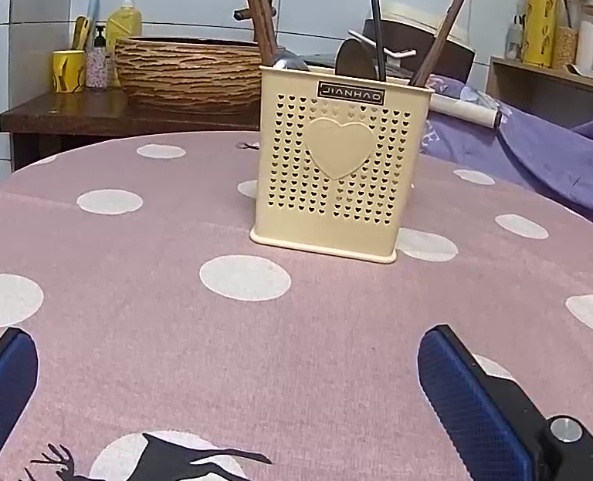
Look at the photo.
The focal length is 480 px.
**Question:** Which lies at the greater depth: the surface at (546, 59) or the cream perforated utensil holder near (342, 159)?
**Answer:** the surface at (546, 59)

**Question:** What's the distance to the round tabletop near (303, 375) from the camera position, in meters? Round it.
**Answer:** around 0.28 meters

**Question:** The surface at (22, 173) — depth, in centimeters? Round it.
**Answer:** around 51 centimeters

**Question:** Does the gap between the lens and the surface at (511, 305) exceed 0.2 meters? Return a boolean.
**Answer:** true

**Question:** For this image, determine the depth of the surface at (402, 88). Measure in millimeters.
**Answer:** around 356 millimeters

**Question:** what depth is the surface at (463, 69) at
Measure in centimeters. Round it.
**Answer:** around 114 centimeters

